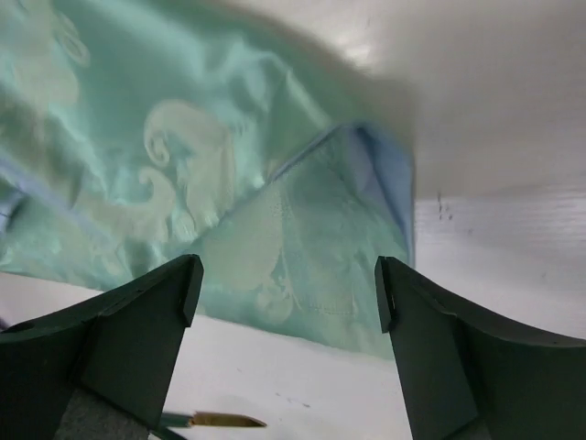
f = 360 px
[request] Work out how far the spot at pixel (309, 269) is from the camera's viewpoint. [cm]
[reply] Around 20.9cm.
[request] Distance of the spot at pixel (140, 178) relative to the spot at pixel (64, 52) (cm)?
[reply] Around 8.1cm.
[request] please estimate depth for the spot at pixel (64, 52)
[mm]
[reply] Around 203mm.
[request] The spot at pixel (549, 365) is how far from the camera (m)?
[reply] Around 0.049m.
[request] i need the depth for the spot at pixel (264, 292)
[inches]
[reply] Around 9.3in.
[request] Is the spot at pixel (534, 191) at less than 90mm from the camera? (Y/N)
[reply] N.
